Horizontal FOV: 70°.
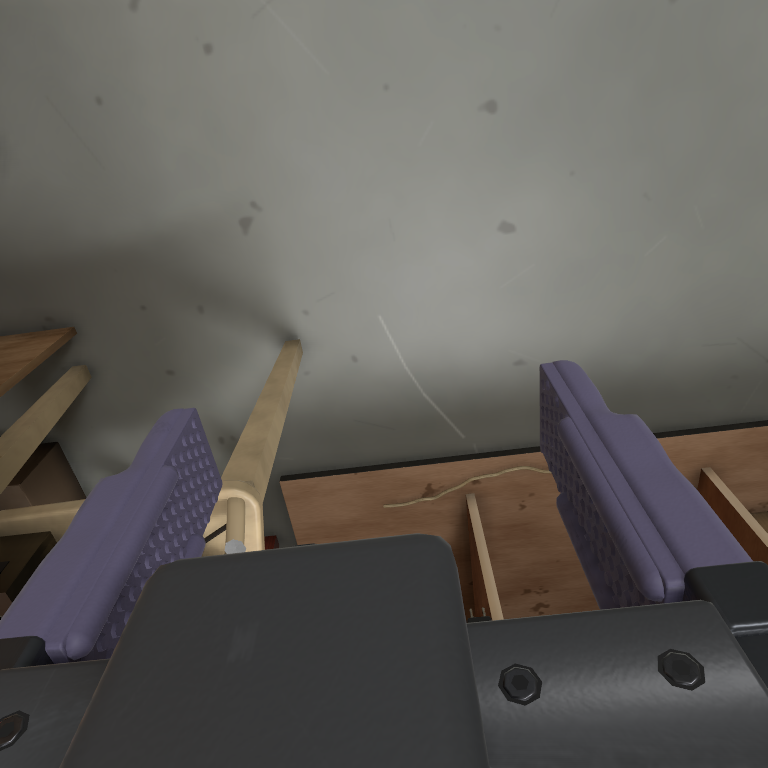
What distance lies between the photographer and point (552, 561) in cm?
120.4

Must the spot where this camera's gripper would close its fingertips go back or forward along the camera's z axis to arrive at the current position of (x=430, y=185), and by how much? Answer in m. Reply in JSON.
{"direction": "forward", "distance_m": 0.686}

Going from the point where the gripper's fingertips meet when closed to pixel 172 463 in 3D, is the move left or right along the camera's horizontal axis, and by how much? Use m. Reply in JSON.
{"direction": "left", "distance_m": 0.049}

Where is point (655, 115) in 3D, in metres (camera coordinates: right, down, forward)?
(0.395, -0.391, 0.800)

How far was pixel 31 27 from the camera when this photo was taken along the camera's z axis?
74.2 centimetres

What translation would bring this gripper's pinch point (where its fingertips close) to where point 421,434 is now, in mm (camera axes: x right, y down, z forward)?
(76, 86, 906)

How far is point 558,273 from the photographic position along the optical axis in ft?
2.993

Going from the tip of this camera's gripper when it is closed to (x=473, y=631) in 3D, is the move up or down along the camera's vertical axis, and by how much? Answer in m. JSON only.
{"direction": "down", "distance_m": 0.019}

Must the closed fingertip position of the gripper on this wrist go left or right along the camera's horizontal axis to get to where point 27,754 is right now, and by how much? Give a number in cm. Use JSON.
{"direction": "left", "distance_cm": 3.7}

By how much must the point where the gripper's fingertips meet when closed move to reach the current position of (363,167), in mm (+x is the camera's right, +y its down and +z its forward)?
(-28, -340, 673)

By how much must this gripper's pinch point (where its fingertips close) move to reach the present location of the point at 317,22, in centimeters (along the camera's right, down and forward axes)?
(-8.6, -50.1, 58.4)

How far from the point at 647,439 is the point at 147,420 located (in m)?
1.060

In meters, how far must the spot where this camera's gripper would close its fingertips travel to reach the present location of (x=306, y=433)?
0.919

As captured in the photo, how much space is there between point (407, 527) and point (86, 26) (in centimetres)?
99.4

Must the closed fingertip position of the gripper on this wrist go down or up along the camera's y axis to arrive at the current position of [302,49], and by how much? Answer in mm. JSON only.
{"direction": "up", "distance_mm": 473}

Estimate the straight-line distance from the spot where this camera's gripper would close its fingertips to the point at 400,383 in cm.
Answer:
85.3

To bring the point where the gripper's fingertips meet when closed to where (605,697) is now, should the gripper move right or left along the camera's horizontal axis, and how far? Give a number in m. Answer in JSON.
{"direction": "right", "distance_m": 0.027}

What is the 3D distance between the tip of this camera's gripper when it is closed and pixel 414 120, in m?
0.756

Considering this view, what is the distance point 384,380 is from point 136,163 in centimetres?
52.7

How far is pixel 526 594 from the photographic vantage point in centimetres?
125.4
